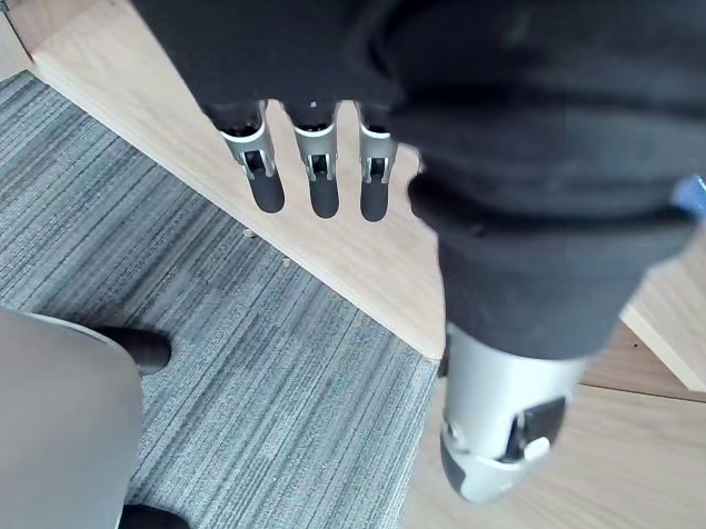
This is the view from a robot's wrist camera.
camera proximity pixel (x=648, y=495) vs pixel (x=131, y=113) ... pixel (x=648, y=495)
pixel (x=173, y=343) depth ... 0.543 meters
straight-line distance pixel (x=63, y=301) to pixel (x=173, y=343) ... 0.157 meters
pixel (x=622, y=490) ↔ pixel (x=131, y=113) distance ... 0.792 meters
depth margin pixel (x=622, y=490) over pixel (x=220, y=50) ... 0.299 meters
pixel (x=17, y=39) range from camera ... 0.428 meters
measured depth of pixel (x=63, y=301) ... 0.495 meters
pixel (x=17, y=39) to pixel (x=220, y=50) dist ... 0.602 meters
